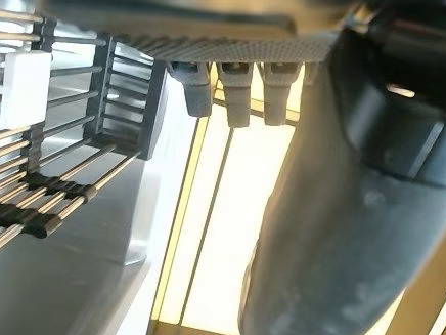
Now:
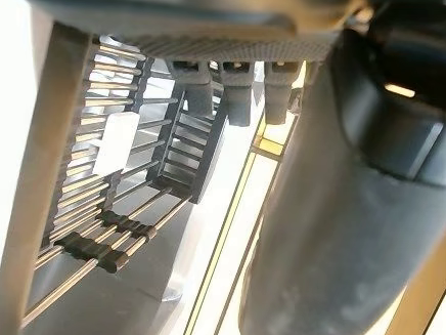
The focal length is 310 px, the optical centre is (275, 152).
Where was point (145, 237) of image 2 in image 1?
[83, 197]
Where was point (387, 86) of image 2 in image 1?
on the gripper
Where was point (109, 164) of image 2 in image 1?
[22, 116]
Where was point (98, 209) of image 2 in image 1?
[22, 172]
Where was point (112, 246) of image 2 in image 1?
[39, 209]
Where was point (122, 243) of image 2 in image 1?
[53, 205]
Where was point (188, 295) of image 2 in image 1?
[154, 255]
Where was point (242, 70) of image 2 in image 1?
on the gripper
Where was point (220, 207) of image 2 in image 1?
[174, 161]
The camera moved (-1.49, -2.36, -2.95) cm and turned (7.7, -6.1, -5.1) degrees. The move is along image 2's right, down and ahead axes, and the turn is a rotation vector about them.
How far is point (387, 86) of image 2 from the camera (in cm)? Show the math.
Match in image 1: it moves with the camera, so can't triangulate
Depth ≈ 4.2 cm
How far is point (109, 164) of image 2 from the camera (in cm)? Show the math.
Match in image 1: (22, 116)
Lens distortion: small
Corrected for the turn = (22, 116) rotated by (-7.7, 6.1, 5.1) degrees = (77, 140)
Parallax in x = 77 − 109 = -32 px
Pixels from centre = 77 − 275 = -198 px
Depth = (focal length × move right − pixels from centre × move ahead) / parallax = (310 × (-1.49) − (-198) × (-2.95)) / (-32) = (-461.9 − 584.1) / (-32) = -1046 / (-32) = 32.7 cm
